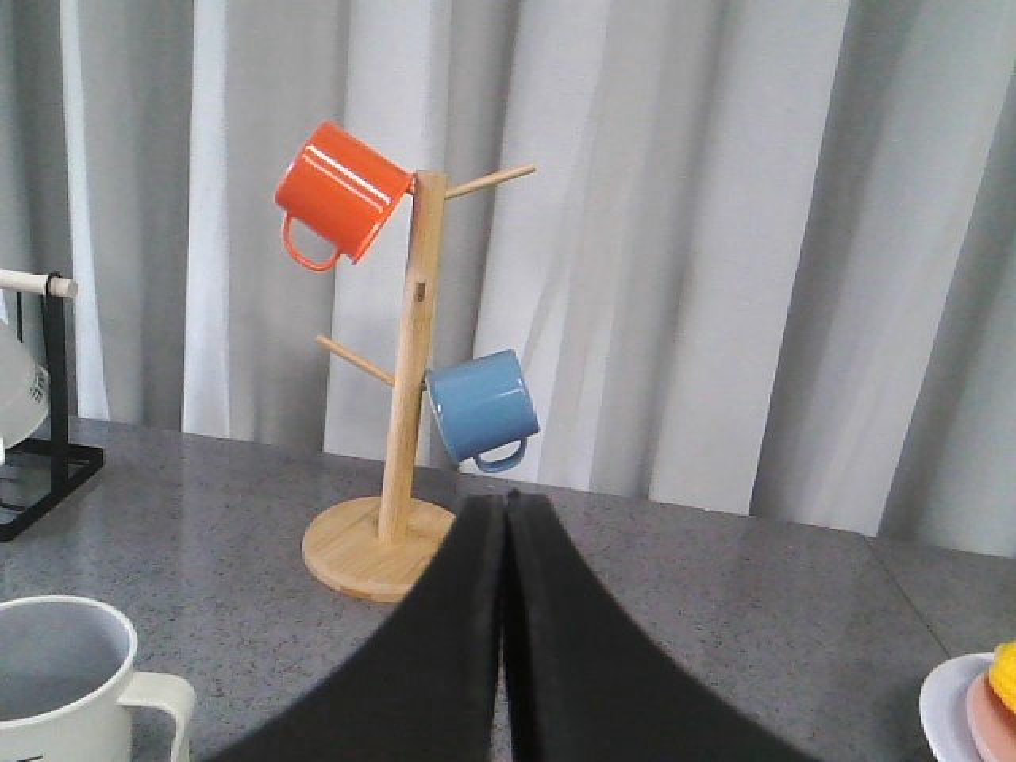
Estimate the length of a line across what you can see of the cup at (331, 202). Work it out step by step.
Real span ≈ 6.8 cm
Edges: (286, 172), (376, 232)
Apparent span = √((376 - 286)² + (232 - 172)²) = 108 px
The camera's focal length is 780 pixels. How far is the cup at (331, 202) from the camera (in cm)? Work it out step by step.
Depth = focal length × real span / apparent span = 780 × 6.8 / 108 = 49.1 cm
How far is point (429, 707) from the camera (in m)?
0.064
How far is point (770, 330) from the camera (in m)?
0.670
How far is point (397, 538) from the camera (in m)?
0.588
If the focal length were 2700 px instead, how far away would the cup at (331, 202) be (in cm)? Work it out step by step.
Depth = focal length × real span / apparent span = 2700 × 6.8 / 108 = 170.0 cm
